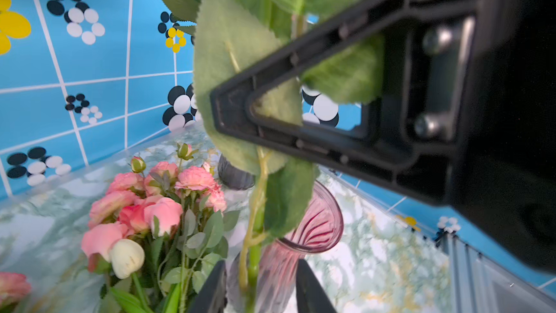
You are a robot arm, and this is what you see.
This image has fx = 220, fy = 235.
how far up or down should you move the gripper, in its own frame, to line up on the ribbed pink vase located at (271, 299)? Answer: You'd move 22.8cm down.
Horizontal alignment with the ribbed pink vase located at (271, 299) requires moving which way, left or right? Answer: Right, as far as I can tell.
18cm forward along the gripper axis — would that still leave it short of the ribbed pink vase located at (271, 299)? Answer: no
